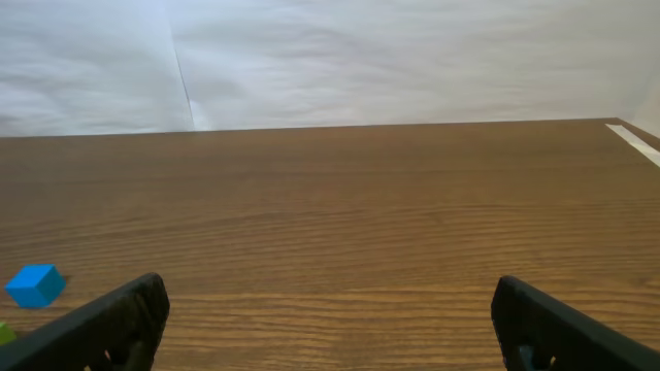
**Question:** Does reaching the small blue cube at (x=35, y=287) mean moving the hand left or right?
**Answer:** left

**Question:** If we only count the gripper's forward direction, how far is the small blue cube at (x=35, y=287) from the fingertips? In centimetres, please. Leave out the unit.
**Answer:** 14.2

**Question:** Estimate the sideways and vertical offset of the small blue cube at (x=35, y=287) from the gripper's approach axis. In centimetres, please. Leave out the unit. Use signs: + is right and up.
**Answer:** (-26.3, -14.3)

